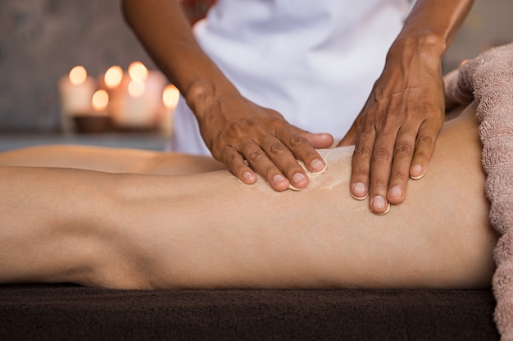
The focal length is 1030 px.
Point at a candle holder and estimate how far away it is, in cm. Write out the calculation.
Location: (92, 124)
Edges: (74, 123), (111, 125)
Size in the image = √((111 − 74)² + (125 − 123)²) = 37 px
Physical size ≈ 6.5 cm
Distance = focal length × physical size ÷ size in the image = 1030 × 6.5 ÷ 37 = 180.9 cm
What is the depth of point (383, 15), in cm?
103.7
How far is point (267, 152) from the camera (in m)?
0.782
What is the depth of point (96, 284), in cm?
73.5
